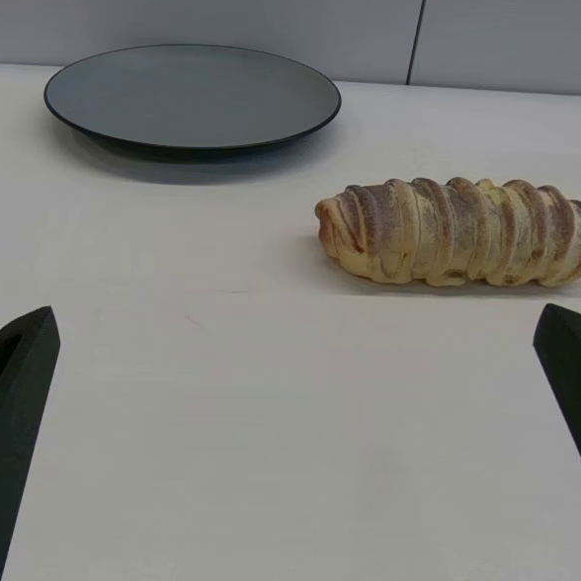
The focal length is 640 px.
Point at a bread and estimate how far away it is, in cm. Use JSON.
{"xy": [457, 230], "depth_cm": 32.3}
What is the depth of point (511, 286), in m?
0.349
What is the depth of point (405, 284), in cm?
34.6
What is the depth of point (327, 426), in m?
0.265
